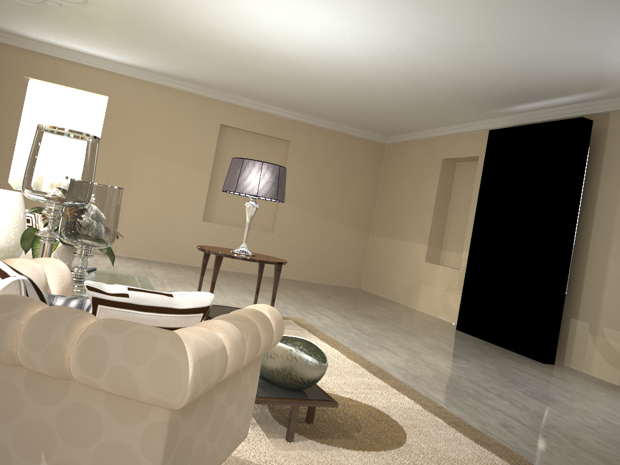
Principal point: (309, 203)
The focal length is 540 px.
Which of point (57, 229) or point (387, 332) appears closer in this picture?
point (57, 229)

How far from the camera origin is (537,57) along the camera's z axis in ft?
13.4

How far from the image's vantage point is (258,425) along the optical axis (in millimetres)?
2047

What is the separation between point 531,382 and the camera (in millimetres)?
3731

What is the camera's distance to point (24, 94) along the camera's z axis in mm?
6350

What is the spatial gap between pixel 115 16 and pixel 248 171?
230cm

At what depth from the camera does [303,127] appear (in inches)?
303

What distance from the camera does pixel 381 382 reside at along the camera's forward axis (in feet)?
9.79

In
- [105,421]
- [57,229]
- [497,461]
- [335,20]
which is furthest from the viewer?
[335,20]

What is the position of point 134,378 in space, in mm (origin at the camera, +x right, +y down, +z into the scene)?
(-309, 309, 946)

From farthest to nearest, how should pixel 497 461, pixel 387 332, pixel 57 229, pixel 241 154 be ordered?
pixel 241 154 → pixel 387 332 → pixel 57 229 → pixel 497 461

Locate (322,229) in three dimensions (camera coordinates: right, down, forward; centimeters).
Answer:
(18, 38, 787)

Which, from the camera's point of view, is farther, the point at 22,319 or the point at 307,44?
the point at 307,44

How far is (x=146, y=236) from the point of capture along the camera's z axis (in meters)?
6.92

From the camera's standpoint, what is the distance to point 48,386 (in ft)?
3.41

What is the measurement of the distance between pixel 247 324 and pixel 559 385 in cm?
333

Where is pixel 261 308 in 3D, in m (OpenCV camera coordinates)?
(-0.13, 0.29, 1.48)

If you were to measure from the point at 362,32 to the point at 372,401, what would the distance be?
2823 mm

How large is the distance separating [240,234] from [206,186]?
80cm

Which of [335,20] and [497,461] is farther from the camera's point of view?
[335,20]

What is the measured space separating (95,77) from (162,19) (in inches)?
90.6

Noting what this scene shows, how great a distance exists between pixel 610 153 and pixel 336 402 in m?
3.80

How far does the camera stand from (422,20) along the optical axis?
3.80 m
